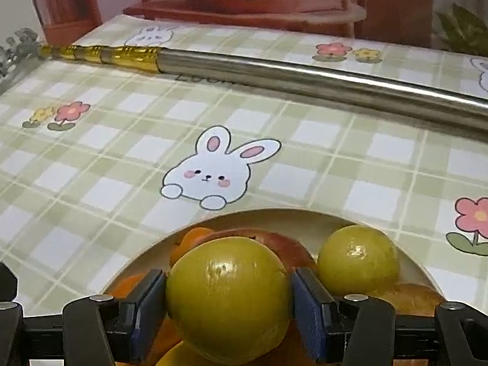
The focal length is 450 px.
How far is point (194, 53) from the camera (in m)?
0.463
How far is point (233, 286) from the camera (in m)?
0.129
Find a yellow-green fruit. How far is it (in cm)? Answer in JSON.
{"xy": [228, 296], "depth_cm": 12.8}
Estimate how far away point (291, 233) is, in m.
0.273
